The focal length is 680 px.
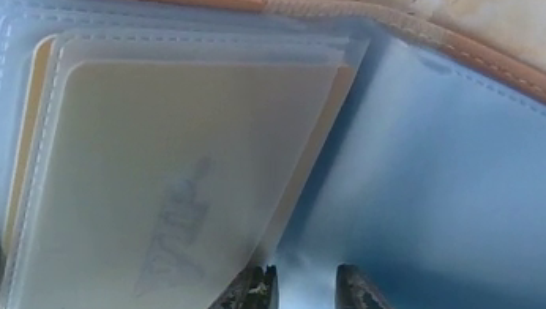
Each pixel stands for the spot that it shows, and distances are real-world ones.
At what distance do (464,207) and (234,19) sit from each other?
56 mm

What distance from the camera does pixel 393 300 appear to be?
0.141 metres

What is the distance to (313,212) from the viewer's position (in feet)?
0.498

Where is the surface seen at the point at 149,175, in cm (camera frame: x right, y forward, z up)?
(-2.1, 11.7, -0.4)

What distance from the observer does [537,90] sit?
0.126 meters

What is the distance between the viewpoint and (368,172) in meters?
0.141

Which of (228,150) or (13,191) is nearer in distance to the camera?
(13,191)

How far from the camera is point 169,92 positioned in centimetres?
11.1

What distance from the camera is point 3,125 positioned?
9.9 cm

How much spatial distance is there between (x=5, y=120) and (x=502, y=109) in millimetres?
84

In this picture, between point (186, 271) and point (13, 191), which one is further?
point (186, 271)

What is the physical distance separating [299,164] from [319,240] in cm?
2.0

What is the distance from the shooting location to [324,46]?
0.130 meters

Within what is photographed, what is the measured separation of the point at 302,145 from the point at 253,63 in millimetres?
26

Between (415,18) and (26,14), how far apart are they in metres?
0.077

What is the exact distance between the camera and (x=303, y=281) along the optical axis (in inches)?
6.20

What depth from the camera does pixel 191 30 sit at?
0.362 feet

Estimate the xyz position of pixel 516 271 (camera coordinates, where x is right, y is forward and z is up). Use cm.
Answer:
(4.6, 12.4, -2.2)

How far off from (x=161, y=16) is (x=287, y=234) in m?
0.066

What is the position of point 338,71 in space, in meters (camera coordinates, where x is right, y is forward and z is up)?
(0.013, 0.134, 0.016)
